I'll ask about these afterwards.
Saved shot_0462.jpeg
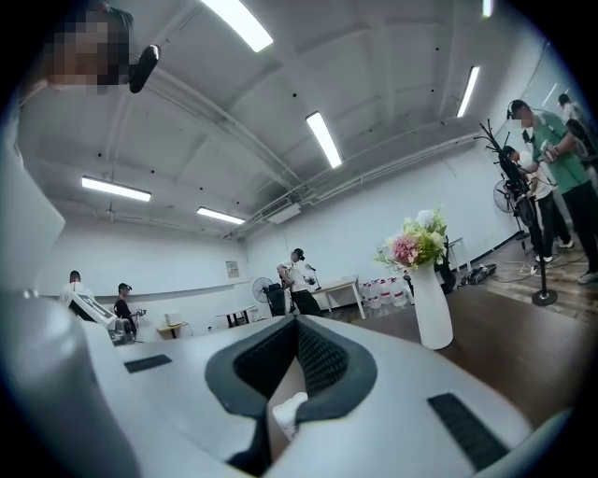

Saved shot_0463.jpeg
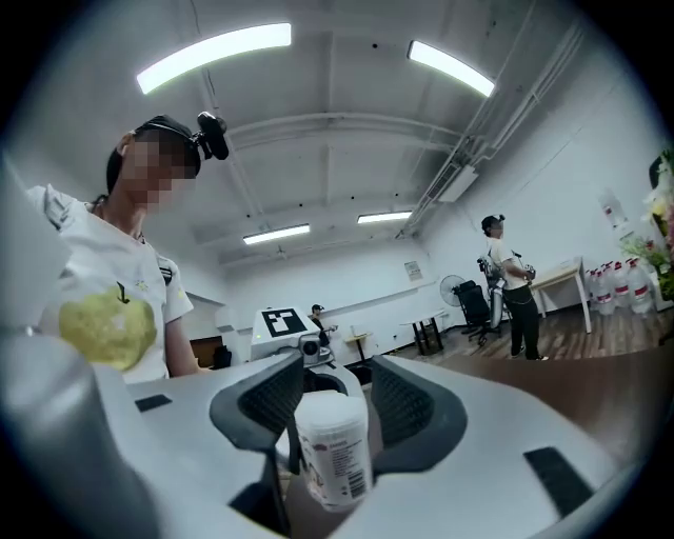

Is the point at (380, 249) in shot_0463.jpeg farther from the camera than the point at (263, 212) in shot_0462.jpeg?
Yes.

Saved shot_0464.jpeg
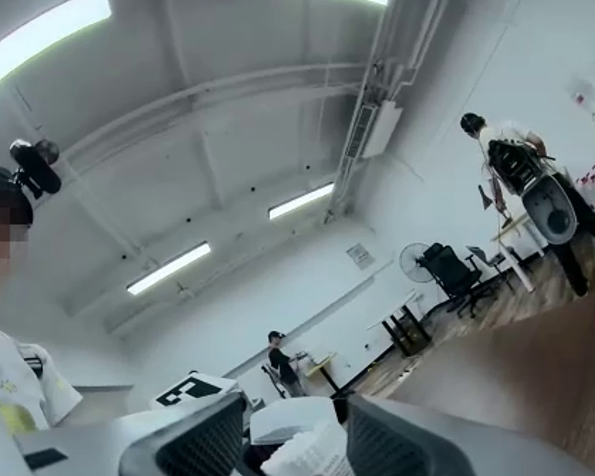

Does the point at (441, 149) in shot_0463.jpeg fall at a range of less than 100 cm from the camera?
No.

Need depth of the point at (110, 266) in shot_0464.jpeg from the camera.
242 cm.

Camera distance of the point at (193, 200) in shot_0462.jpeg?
272 cm.

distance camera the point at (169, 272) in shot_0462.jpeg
254 cm.

